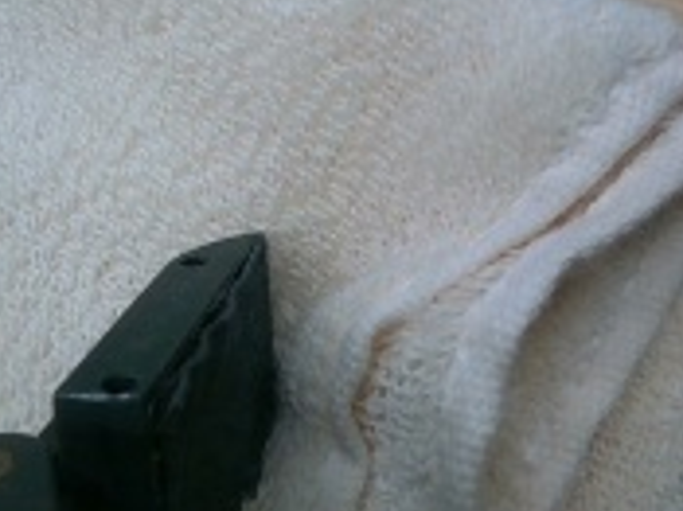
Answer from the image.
- Range to the spot at (349, 138)? Answer in mm. Roughly is fine.
= 92
- Checking: how far is the spot at (427, 44) from my camera right now? Answer in mm. Roughly is fine.
= 94
- How far from the camera would you say the spot at (521, 165) is? Answer in mm. Roughly is fine.
= 88
- In this image, which is closer: the spot at (138, 349) or the spot at (52, 310)?
= spot at (138, 349)
- Work out how far the spot at (521, 165) is from the spot at (119, 454). Answer in mm. Roughly is fine.
= 48
- What's the camera's distance to the spot at (60, 87)? Answer in mm. Roughly is fine.
= 100
